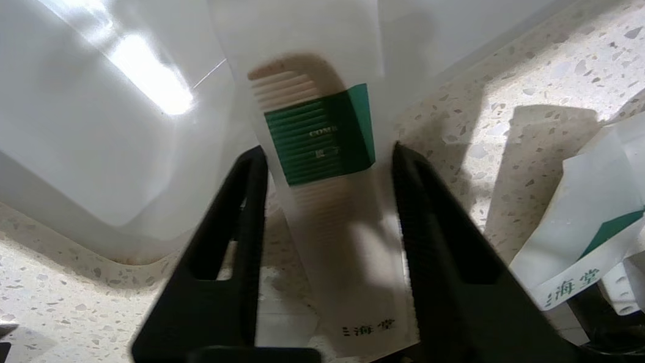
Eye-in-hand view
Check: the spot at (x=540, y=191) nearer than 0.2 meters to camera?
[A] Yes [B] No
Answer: [A]
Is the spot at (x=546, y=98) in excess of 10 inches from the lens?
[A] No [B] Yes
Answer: [A]
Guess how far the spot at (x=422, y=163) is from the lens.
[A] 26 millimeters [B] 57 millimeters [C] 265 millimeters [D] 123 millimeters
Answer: [D]
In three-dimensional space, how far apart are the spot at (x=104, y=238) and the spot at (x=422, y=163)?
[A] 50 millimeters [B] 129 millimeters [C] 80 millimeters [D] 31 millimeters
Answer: [B]
